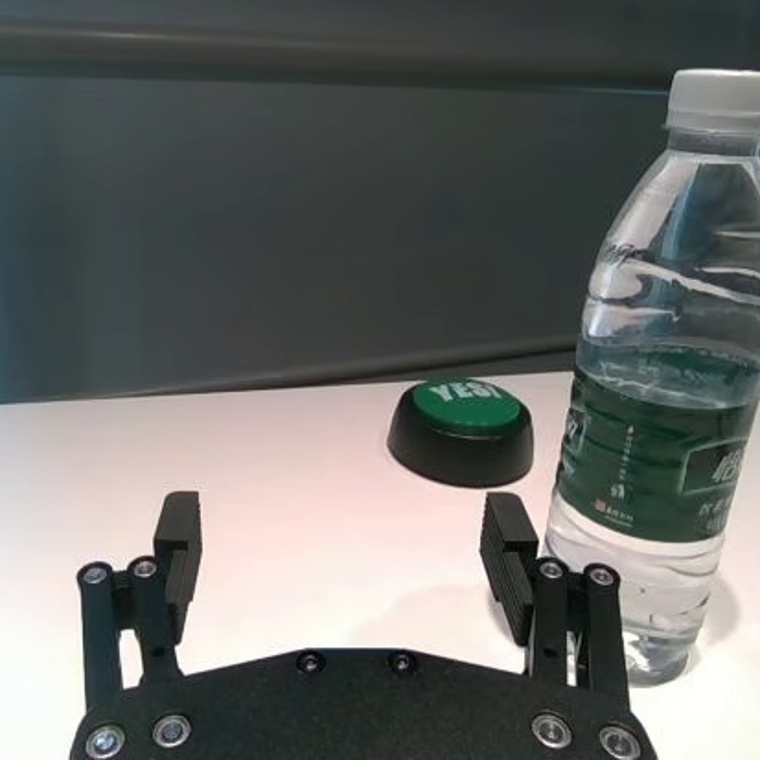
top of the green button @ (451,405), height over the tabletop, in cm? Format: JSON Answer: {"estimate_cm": 4.1}
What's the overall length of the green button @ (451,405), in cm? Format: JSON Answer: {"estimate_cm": 6.1}
